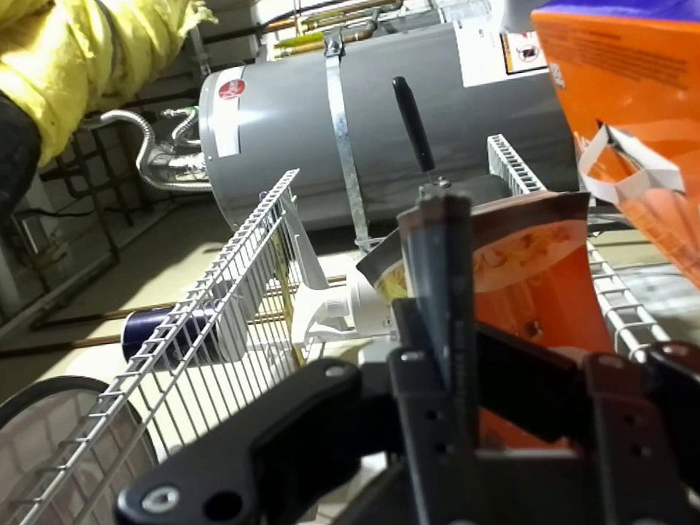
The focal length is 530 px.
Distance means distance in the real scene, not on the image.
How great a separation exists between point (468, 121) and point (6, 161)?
3.344ft

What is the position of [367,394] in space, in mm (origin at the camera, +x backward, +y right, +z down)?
(-120, 4, 30)

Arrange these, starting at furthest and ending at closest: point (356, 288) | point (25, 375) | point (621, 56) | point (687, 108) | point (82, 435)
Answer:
point (25, 375)
point (356, 288)
point (82, 435)
point (621, 56)
point (687, 108)

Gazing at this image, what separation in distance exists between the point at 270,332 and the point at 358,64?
743 mm

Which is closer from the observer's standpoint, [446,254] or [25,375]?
[446,254]

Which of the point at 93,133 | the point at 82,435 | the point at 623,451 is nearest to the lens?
the point at 623,451

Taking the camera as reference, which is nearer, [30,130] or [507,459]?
[507,459]

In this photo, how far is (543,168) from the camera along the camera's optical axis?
4.216 ft

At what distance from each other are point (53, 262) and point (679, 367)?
1.874 m

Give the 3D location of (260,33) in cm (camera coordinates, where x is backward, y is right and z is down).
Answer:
(-217.5, -36.4, -93.2)

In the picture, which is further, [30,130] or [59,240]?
[59,240]

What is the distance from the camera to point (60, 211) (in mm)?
1817

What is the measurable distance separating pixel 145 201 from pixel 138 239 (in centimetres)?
33.3

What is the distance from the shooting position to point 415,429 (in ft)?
0.305

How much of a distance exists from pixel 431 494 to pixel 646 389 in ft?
0.207

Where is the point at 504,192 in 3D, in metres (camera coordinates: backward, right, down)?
(-0.703, 0.201, -0.091)

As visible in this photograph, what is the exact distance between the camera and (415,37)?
128.2 cm

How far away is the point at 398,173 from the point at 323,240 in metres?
0.348

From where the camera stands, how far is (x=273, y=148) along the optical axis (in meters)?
1.304

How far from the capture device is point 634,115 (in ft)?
0.888

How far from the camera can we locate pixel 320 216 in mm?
1427

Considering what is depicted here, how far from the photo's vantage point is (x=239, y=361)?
2.293ft

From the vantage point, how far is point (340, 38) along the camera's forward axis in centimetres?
134.8
